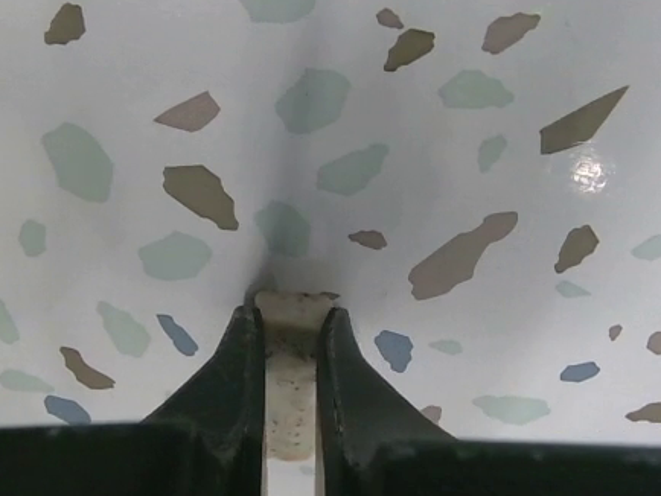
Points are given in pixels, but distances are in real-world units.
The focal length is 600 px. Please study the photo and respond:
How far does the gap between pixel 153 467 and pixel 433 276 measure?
0.360 feet

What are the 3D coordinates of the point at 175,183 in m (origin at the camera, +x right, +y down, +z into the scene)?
(-0.034, -0.014, 0.131)

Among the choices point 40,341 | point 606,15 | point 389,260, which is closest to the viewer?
point 606,15

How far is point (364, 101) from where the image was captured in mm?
118

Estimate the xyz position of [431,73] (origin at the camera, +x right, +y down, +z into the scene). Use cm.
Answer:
(1.9, -3.3, 11.4)

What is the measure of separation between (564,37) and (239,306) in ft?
0.290

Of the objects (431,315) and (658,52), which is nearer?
(658,52)

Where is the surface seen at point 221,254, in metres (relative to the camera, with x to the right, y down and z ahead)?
(-0.026, 0.002, 0.143)

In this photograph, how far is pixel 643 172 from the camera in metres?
0.126

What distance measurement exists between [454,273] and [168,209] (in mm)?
68

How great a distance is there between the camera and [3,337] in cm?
16.4

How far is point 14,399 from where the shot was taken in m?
0.180

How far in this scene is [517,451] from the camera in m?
0.034

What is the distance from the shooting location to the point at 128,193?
0.437ft

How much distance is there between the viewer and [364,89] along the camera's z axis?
0.383ft

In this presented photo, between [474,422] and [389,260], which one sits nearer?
[389,260]

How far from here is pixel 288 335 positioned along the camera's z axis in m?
0.140

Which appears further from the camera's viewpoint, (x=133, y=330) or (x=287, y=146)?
(x=133, y=330)

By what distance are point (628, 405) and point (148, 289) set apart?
13.4 cm

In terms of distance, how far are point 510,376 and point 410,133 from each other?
79mm

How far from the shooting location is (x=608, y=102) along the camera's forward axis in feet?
0.384

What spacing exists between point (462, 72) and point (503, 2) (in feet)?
0.046

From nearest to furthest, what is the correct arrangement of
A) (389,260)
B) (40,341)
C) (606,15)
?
(606,15) < (389,260) < (40,341)
